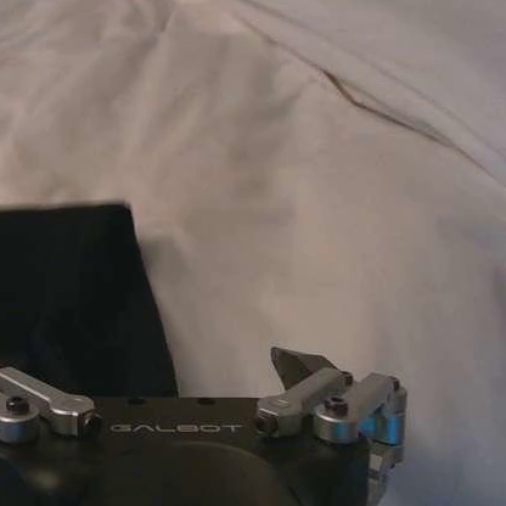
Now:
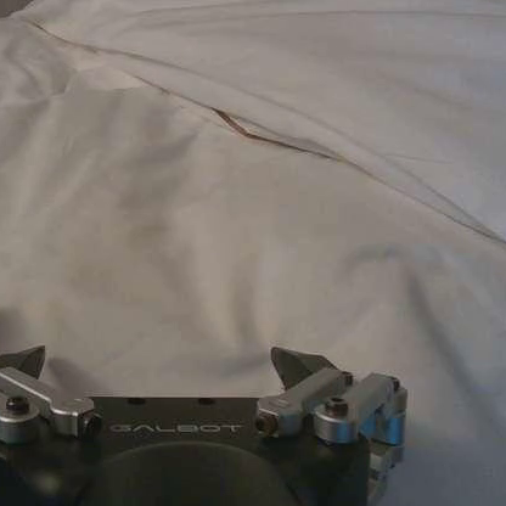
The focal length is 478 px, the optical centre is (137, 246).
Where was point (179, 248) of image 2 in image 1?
[281, 207]
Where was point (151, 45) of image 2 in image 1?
out of view
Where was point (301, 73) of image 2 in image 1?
[428, 52]
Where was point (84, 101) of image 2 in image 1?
[192, 43]
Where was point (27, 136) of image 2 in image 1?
[138, 74]
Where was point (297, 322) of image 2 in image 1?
[387, 293]
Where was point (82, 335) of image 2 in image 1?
[192, 271]
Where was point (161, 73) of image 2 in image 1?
[272, 23]
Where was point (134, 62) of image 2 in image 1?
[244, 6]
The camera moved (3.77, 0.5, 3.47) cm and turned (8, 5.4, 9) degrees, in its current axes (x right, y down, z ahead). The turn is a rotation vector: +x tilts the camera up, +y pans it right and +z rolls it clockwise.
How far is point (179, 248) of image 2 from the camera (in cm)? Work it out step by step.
Same point in image 1: (281, 207)
Lens distortion: small
Without the rotation = (281, 207) rotated by (-8, -5.4, -9) degrees = (230, 256)
Disparity in x = 230 − 179 = 51 px
Pixels from centre = 230 − 137 = 93 px
Depth = (focal length × move right − pixels from centre × move ahead) / disparity = (478 × 3.77 − 93 × 3.47) / 51 = (1802.06 − 322.71) / 51 = 1479.35 / 51 = 29.0 cm
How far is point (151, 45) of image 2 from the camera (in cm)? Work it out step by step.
Same point in image 1: out of view, so can't triangulate
Estimated depth ≈ 53.9 cm
